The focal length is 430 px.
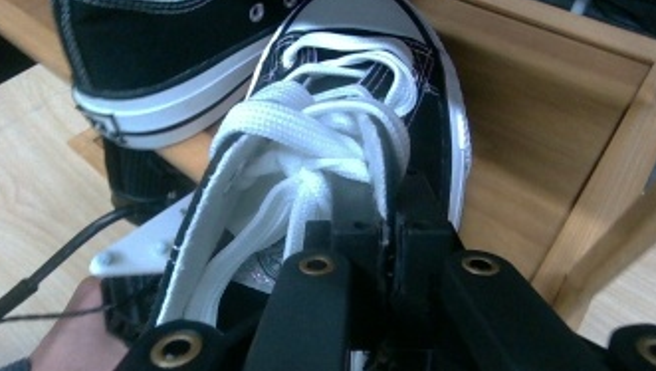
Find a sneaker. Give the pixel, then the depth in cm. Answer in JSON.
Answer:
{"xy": [328, 167], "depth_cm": 10.4}

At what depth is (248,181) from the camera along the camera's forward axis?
0.113 m

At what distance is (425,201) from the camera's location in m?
0.090

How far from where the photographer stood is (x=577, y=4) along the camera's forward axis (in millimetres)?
1399

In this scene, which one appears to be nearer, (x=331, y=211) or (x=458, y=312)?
(x=458, y=312)

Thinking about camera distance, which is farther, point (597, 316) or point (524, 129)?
point (597, 316)

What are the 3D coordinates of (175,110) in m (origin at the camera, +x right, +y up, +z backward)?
(-0.069, 0.034, -0.194)

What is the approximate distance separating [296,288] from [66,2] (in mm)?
154

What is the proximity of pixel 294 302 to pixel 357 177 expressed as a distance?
4.4cm

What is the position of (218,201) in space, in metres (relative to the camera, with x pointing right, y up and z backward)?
(-0.027, -0.004, -0.106)

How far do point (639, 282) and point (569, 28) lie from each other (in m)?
0.229

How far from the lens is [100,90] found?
0.183 metres

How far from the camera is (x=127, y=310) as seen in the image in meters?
0.249

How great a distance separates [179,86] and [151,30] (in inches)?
1.01

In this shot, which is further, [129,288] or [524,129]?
[129,288]

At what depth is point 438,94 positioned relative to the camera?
13.6 centimetres

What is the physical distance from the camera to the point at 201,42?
191 mm

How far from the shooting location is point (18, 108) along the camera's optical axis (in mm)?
516
